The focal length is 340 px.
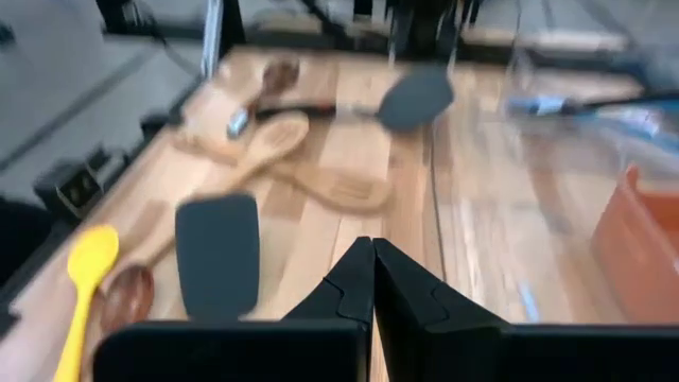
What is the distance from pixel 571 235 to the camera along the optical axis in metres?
0.364

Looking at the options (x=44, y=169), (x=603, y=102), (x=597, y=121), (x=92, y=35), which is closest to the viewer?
(x=603, y=102)

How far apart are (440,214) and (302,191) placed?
6.26 inches

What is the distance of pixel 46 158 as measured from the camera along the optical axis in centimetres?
171.6

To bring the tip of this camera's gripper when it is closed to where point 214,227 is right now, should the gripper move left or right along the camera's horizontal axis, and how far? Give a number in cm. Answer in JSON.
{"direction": "left", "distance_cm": 12.8}

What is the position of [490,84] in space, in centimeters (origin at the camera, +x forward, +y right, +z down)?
(58.3, 25.5, -18.3)

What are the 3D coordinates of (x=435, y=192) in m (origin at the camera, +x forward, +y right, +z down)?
(0.407, 0.112, 0.000)

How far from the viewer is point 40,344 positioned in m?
0.283

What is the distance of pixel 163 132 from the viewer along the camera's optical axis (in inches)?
19.13

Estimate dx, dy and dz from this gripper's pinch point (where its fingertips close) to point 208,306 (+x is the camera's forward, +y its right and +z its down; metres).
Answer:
(0.187, -0.124, 0.079)

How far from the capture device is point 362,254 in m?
0.089

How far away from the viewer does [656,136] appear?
0.451m

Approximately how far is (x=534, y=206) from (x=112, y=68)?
2807 mm

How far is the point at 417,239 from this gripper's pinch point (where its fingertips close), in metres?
0.262

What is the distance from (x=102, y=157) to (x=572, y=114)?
603 millimetres

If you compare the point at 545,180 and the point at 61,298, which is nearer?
the point at 61,298

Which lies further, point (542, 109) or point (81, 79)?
point (81, 79)

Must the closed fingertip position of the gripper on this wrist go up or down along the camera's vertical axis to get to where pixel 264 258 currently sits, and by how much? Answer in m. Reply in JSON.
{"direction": "down", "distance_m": 0.047}

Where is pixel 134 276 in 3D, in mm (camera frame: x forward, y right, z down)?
(311, -186, 76)

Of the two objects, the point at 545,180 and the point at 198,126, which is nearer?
the point at 545,180

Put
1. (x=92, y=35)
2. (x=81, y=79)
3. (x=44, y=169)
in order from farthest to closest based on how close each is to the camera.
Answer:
(x=92, y=35) > (x=81, y=79) > (x=44, y=169)

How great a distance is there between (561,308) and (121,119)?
7.355ft

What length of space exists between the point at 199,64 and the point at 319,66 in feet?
0.697

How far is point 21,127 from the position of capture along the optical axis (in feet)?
6.205

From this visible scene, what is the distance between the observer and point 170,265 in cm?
33.7

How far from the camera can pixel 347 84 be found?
580 millimetres

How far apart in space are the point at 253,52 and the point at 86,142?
1.632m
